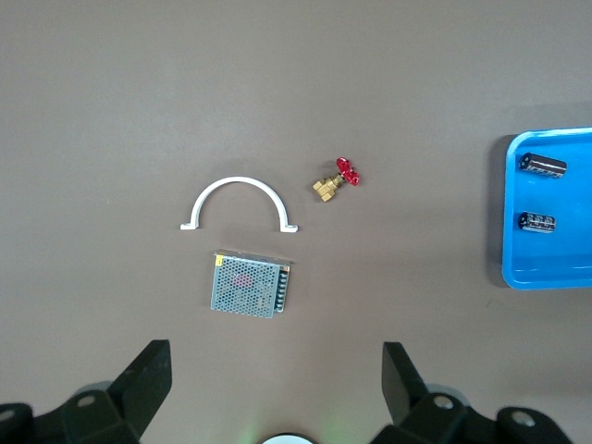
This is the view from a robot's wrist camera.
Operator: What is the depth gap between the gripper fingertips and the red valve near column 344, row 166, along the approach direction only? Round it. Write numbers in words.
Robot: forty-two centimetres
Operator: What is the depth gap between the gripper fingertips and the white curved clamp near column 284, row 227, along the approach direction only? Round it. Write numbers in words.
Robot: forty-five centimetres
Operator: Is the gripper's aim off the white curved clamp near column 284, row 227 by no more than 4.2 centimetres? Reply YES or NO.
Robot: YES
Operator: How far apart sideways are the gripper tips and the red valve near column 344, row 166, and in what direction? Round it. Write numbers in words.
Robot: eight centimetres to the right
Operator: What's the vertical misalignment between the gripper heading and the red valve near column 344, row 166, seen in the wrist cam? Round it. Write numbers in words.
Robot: twelve centimetres up
